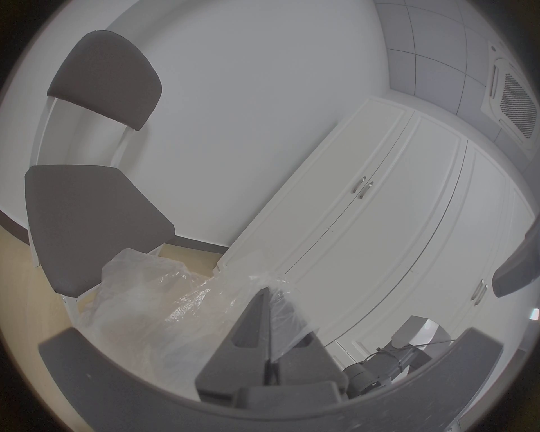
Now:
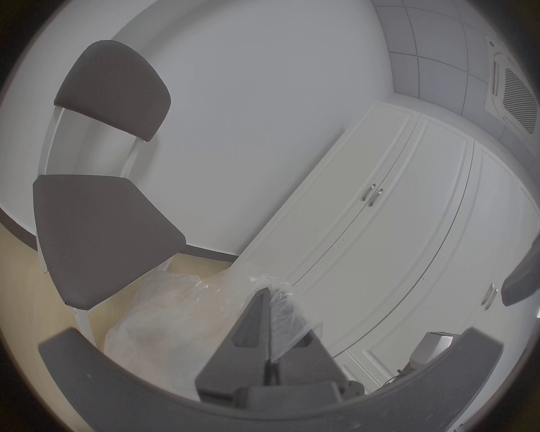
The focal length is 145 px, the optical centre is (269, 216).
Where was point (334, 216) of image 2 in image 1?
[324, 208]
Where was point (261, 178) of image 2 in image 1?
[252, 169]
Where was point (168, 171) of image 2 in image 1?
[157, 161]
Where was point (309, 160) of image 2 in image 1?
[301, 152]
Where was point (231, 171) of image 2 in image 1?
[222, 162]
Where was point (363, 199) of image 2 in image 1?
[353, 191]
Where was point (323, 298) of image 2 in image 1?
[312, 288]
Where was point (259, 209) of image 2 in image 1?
[249, 200]
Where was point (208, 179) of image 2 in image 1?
[198, 169]
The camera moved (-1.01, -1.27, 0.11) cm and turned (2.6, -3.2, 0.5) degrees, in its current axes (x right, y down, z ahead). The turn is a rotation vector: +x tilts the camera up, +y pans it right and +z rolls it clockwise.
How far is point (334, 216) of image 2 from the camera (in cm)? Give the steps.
Match in image 1: (324, 208)
Lens distortion: small
Corrected for the turn = (324, 208) rotated by (-2.6, 3.2, -0.5) degrees = (333, 214)
Shift in y = 214 - 216 = -2 px, too small to triangulate
Depth: about 70.3 cm
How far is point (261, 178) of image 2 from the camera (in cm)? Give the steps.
Match in image 1: (252, 169)
Lens distortion: small
Corrected for the turn = (252, 169) rotated by (-2.6, 3.2, -0.5) degrees = (260, 176)
Shift in y = 176 - 178 = -2 px, too small to triangulate
Depth: about 95.5 cm
